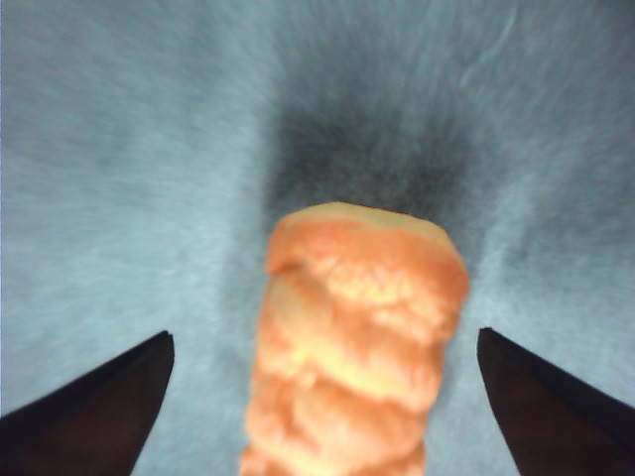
In the image, to point at the bread @ column 352, row 337, up or down for the end effector? Answer in a sentence.
Move up in the image.
Work out how far the bread @ column 352, row 337 is from the camera's viewpoint. [cm] No need to be exact. Answer in a sentence.
I'd say 10 cm.
